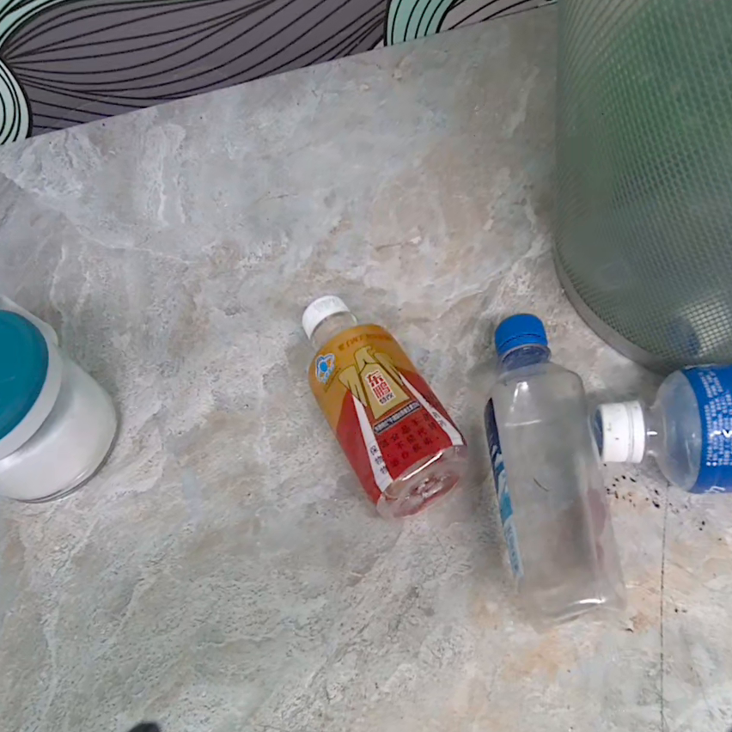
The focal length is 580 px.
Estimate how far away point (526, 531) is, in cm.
27.4
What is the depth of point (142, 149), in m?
0.488
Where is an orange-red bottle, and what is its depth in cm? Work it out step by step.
Pixel: (399, 438)
Opposite edges: (332, 427), (418, 372)
Apparent size = √((418 - 332)² + (427 - 372)²) = 102 px
Actual size ≈ 5.4 cm
Depth = focal length × actual size / apparent size = 580 × 5.4 / 102 = 30.7 cm
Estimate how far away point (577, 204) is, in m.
0.327
